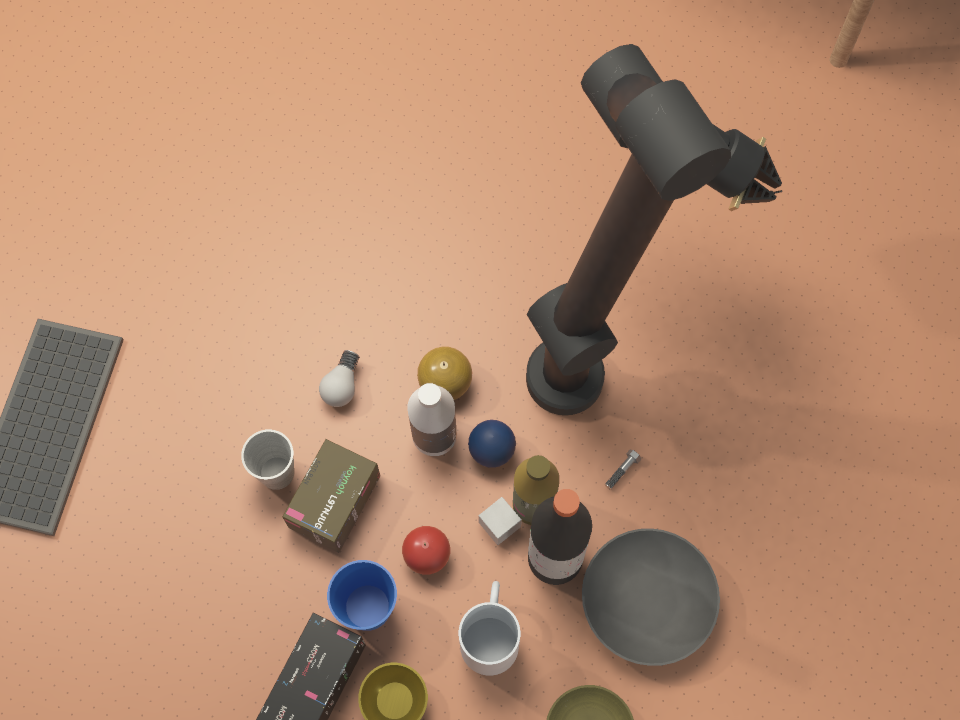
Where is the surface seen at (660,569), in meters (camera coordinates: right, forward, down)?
(0.247, 1.882, 0.287)

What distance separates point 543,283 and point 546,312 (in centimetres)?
27.1

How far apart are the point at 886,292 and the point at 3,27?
4.726 ft

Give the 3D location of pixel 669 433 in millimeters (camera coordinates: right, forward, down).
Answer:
(269, 1955, 104)

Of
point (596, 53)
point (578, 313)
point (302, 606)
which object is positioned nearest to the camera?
point (578, 313)

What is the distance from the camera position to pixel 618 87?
63.47 inches

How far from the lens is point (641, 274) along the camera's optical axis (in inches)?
80.43

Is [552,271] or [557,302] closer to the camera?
[557,302]

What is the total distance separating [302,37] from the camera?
219.3 centimetres

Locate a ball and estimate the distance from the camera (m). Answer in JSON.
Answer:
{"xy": [492, 443], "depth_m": 1.883}

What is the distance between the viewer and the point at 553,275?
2043 millimetres

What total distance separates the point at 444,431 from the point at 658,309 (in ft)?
1.285

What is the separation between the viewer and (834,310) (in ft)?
6.628

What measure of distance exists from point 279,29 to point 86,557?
2.899 feet

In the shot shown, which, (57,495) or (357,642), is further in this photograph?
(57,495)

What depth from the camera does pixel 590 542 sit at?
190.0cm

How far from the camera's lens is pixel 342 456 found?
1.880 metres

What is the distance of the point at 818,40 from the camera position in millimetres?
2185
